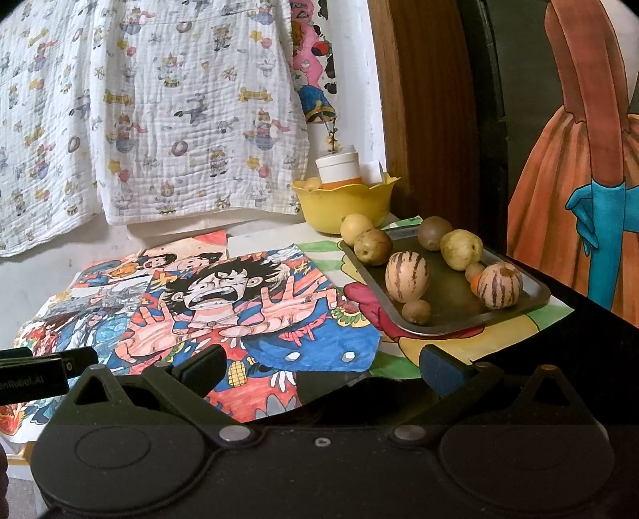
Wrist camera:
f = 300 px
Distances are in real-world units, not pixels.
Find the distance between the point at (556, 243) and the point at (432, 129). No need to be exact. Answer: Around 35 cm.
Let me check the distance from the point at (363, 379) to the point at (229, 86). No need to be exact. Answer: Around 60 cm.
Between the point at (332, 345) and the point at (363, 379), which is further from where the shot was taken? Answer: The point at (332, 345).
